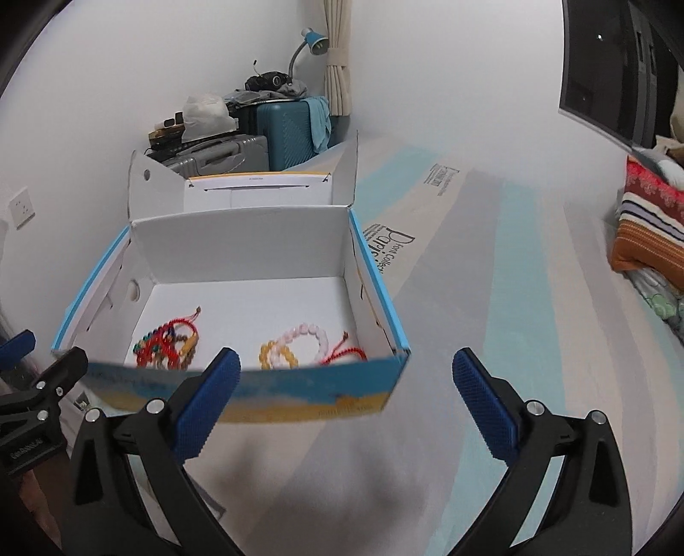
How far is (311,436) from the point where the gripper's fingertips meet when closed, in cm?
15.9

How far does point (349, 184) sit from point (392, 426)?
0.321 m

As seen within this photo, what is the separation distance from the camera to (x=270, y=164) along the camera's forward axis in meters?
0.898

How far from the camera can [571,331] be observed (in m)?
0.349

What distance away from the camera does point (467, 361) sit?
95mm

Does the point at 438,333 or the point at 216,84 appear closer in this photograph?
the point at 438,333

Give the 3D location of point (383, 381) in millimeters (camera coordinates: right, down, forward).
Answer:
(27, 82, 199)

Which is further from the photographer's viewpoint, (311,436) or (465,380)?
(311,436)

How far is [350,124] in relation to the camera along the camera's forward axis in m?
1.154

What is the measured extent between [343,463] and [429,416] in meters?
0.104

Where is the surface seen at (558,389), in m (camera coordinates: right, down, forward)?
(0.294, 0.155, 0.258)

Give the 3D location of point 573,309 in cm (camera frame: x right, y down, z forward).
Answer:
(46.7, 6.4, 39.8)

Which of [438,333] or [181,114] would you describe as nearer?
[438,333]

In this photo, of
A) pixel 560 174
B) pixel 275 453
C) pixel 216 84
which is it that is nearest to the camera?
pixel 275 453

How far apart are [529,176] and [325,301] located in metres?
1.069

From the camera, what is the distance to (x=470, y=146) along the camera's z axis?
949mm

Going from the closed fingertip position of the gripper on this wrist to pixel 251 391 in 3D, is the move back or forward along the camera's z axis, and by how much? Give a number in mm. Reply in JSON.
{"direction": "forward", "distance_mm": 48}

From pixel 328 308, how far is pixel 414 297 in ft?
0.445

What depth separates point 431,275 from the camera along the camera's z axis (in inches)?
17.68

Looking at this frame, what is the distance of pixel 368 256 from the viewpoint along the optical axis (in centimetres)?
26.1

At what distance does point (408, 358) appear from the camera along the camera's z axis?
18.1 cm

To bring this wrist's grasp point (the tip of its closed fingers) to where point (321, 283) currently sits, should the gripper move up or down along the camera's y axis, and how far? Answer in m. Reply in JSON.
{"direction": "up", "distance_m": 0.030}

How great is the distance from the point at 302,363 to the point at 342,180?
309 millimetres

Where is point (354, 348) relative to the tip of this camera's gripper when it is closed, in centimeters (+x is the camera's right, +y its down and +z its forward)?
(0.5, 4.6, 17.5)

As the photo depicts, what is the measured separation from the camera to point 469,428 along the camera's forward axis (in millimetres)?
233

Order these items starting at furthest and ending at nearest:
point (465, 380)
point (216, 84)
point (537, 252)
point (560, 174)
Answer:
point (560, 174) > point (216, 84) > point (537, 252) > point (465, 380)

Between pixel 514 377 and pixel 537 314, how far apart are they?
0.552 feet
